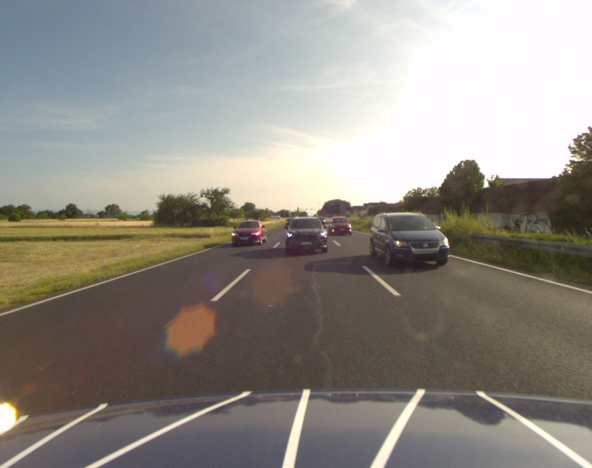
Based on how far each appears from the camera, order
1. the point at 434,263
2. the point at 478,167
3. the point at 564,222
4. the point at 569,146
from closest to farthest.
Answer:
the point at 434,263
the point at 569,146
the point at 564,222
the point at 478,167

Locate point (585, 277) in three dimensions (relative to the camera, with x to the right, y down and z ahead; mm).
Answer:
(6668, 991, 7621)

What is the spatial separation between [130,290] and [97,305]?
1.48 metres

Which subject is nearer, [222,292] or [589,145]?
[222,292]

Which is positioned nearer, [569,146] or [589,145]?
[589,145]

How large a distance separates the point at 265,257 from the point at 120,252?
14880 millimetres

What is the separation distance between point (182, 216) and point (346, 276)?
72.0 m

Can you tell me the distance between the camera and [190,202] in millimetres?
73385

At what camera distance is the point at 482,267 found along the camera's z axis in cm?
987

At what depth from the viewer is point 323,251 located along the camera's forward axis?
16.1 meters

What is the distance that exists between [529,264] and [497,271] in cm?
125

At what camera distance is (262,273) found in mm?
10472

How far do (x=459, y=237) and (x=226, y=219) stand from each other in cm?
6062

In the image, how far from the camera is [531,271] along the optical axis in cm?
893

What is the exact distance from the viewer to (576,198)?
2972 cm

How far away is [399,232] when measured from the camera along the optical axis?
39.6 feet

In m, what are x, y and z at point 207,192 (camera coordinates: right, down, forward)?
(-19.05, -8.91, 73.08)

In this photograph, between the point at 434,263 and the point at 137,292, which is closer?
the point at 137,292

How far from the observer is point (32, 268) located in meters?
18.1

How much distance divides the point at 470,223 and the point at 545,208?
30.5 metres

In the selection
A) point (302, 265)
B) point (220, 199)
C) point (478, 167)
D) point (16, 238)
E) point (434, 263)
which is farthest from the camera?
point (220, 199)

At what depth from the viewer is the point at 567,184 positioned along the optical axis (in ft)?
102

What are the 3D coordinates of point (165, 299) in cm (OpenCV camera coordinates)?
(-289, 143, 767)
